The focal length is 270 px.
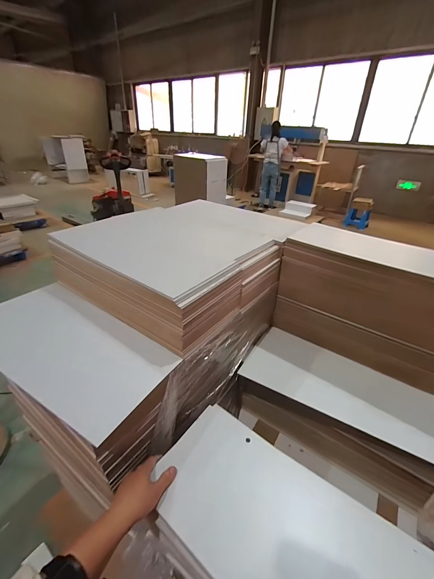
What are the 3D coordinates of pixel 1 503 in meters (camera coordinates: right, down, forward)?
(-0.966, 0.958, 1.209)

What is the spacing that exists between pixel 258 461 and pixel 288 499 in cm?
7.5

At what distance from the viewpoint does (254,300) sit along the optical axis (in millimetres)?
767

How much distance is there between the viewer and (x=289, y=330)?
923 millimetres

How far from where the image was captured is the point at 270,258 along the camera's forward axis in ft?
2.53

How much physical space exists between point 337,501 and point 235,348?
0.38m

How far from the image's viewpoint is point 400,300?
0.71 meters

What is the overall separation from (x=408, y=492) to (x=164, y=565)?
0.59 m

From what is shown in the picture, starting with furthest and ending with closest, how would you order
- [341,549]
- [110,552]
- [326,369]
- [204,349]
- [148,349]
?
1. [148,349]
2. [326,369]
3. [204,349]
4. [341,549]
5. [110,552]

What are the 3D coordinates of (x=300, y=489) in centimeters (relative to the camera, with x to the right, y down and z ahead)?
(14.8, 35.7, 48.2)

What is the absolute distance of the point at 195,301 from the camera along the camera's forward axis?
0.55 m

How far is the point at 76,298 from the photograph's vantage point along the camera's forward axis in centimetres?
82.9

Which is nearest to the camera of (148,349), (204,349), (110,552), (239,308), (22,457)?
(110,552)

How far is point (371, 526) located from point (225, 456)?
10.25 inches

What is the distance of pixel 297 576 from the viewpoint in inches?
15.72

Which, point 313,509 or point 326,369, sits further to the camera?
point 326,369

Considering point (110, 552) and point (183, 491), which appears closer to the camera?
point (110, 552)

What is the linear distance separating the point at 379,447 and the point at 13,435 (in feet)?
5.52

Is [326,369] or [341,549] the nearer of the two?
[341,549]

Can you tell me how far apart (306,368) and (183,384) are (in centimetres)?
40.9

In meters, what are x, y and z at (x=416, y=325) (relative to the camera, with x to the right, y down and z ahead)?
(0.517, 0.094, 0.700)

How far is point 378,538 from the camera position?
17.03 inches

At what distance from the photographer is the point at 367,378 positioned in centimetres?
77.3
